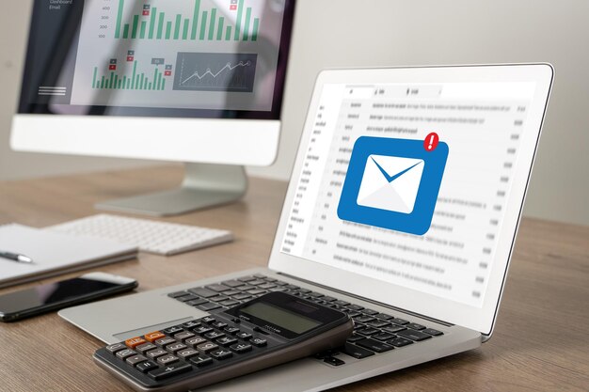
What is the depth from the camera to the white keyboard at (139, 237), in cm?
101.8
